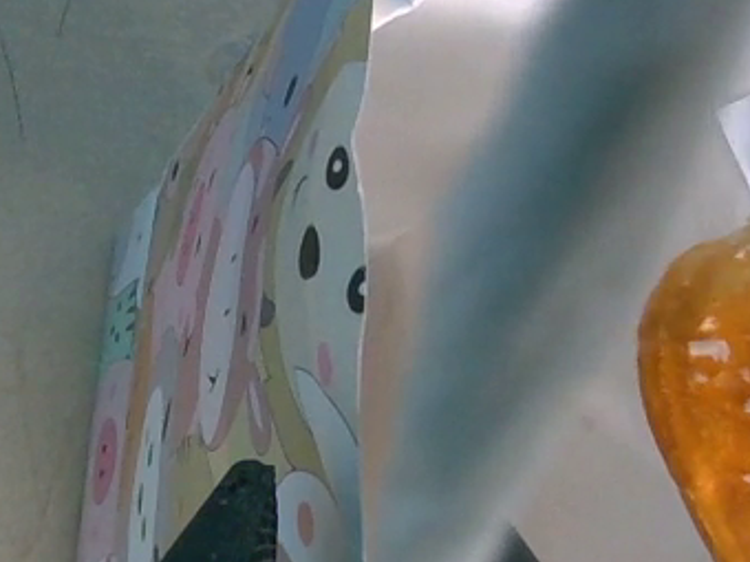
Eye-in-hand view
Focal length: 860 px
Q1. my fingertips and the bag at x=265, y=276, less than 38 mm apart?
A1. no

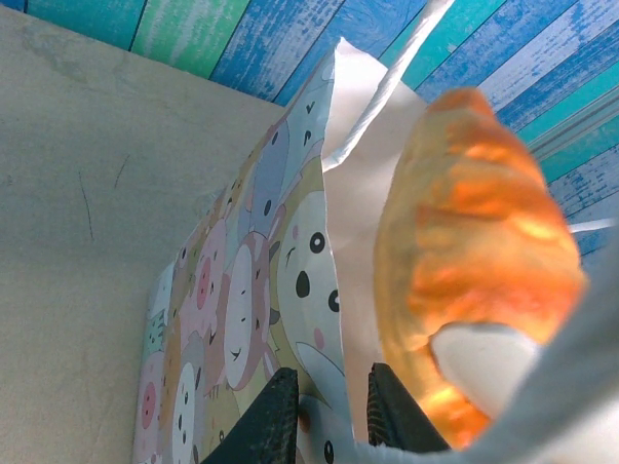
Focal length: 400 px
Q2. my fingertips and the bag at x=247, y=303, less than 110 mm apart?
A2. yes

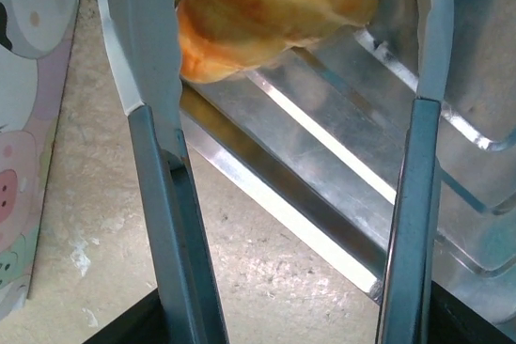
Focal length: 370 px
Q3. my fingertips and the glossy croissant at x=249, y=4, less than 160 mm apart?
A3. yes

